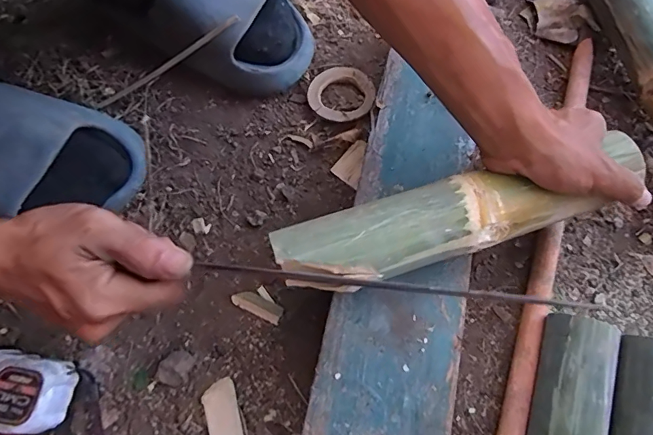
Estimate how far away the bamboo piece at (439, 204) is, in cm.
35.7
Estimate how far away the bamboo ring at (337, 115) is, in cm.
47.9
